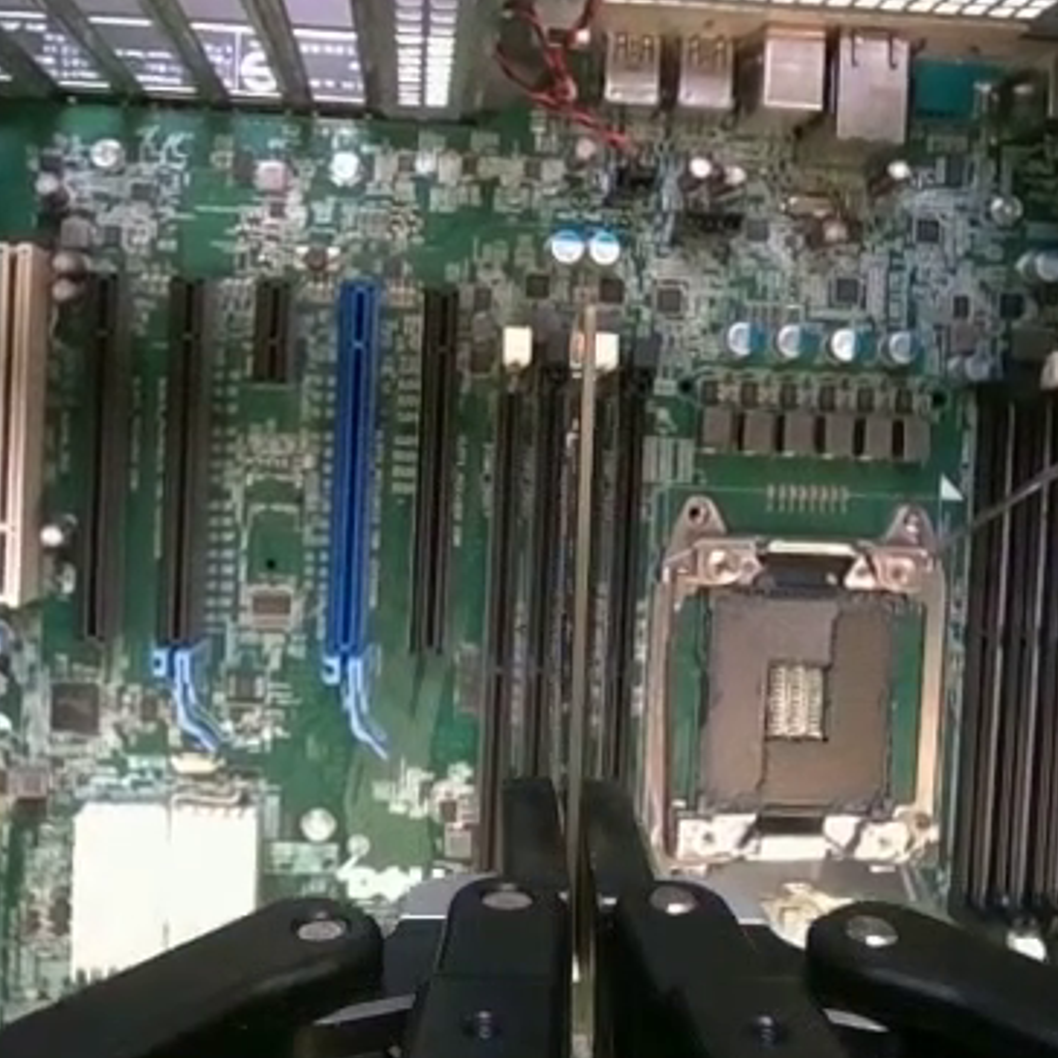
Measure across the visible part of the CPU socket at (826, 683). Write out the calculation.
True size ≈ 7.7 cm
Opposite edges: (645, 678), (939, 687)
Size in the image = √((939 - 645)² + (687 - 678)²) = 294 px
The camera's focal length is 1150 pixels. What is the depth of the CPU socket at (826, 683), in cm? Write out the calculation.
Distance from the camera = focal length · true size / size in the image = 1150 · 7.7 / 294 = 30.1 cm
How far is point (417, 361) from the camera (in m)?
0.285
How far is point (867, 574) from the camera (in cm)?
29.3
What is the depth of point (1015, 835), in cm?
29.6
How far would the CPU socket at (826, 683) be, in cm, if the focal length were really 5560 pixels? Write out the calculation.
Distance from the camera = focal length · true size / size in the image = 5560 · 7.7 / 294 = 145.6 cm
